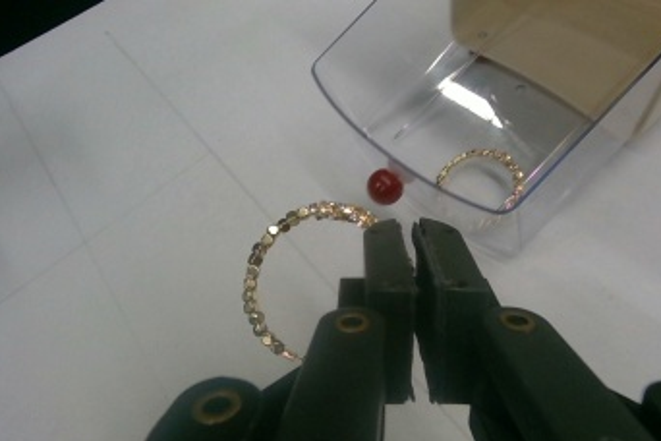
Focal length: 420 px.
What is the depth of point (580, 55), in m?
0.229
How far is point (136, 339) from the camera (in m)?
0.213
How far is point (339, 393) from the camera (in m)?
0.056
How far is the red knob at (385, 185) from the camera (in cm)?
19.2
